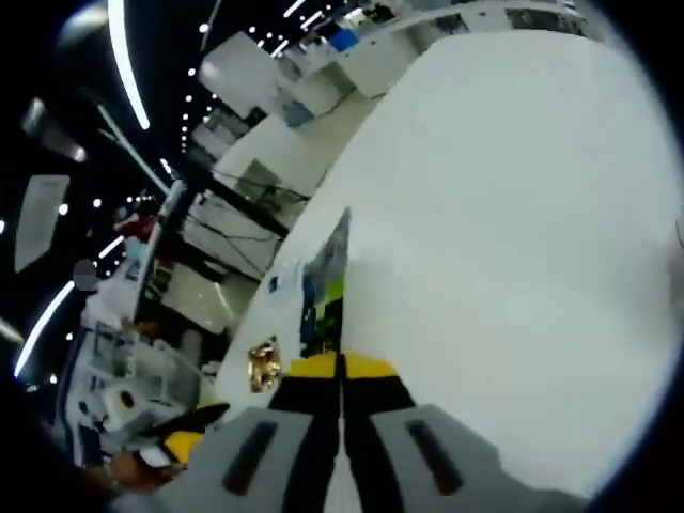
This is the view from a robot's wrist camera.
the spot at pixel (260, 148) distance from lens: 148.4 centimetres
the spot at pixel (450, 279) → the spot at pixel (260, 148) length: 172.0 centimetres
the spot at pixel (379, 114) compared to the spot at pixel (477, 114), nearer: The spot at pixel (477, 114)
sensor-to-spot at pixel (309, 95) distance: 262.5 centimetres
